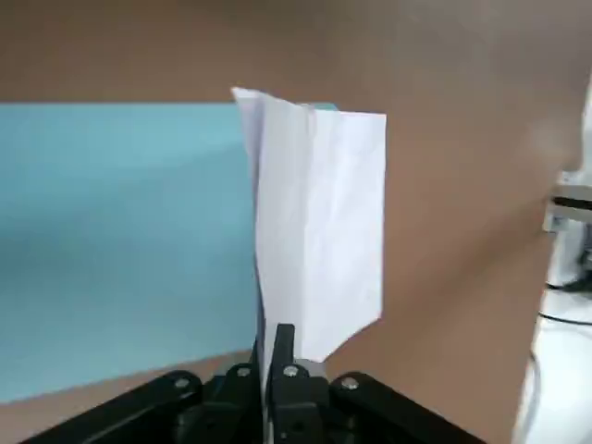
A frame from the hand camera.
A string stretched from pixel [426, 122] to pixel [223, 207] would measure 21.7 centimeters.
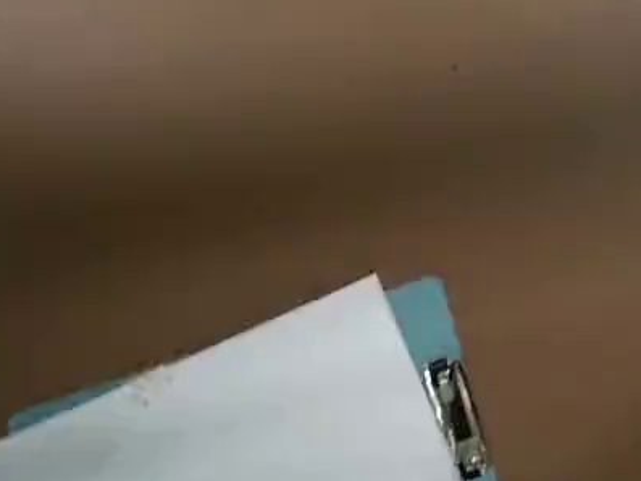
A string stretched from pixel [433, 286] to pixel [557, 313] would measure 10.4 centimeters.
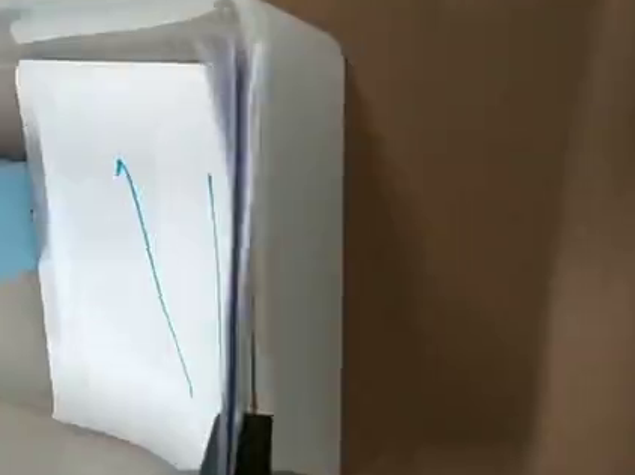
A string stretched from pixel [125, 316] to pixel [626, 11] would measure 26.3 centimeters.
